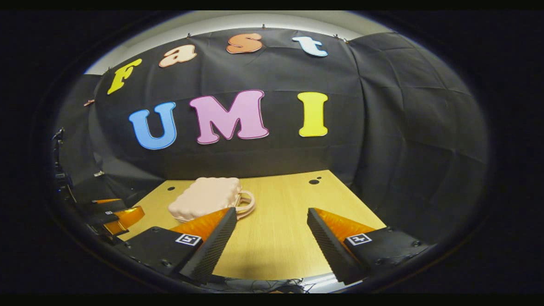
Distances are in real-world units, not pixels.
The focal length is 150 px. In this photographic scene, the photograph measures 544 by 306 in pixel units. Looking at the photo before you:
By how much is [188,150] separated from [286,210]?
0.598 m

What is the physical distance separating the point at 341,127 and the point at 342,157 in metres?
0.219

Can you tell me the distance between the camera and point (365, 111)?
770mm

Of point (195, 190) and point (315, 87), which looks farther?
point (315, 87)

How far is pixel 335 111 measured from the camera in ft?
2.462

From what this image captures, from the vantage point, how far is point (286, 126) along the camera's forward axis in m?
0.739

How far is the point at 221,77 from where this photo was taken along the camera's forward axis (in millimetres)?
600

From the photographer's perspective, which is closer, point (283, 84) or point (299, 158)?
point (283, 84)

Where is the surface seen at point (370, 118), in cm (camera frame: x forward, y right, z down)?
(75.4, 62.5, -25.4)

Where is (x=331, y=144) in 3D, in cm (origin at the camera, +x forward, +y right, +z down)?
(81.6, 35.5, -5.8)

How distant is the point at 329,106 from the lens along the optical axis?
735mm

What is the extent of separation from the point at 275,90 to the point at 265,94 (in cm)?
5.3

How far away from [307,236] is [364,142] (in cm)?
76.8

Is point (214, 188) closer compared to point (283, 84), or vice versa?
point (214, 188)

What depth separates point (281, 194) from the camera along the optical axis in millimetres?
662

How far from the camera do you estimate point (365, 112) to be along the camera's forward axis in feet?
2.528

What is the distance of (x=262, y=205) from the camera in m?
0.592

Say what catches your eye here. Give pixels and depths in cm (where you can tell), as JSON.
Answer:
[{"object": "suitcase", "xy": [205, 197], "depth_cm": 45.6}, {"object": "handle", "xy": [247, 203]}]
